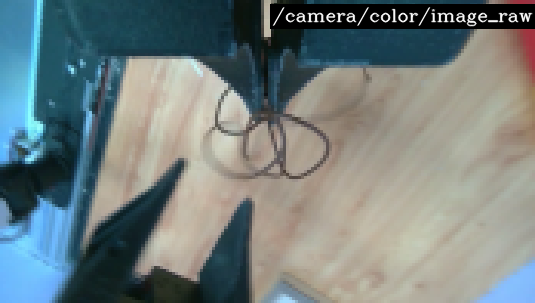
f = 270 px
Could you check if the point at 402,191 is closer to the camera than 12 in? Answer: nope
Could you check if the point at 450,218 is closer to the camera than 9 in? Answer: nope
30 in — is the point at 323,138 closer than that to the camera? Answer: yep
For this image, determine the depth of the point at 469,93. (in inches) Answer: 13.8 in
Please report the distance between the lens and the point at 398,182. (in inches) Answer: 16.3 in
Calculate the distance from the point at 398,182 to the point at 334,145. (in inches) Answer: 4.5 in
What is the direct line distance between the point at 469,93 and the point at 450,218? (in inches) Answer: 7.5 in
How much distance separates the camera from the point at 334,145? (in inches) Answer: 16.3 in
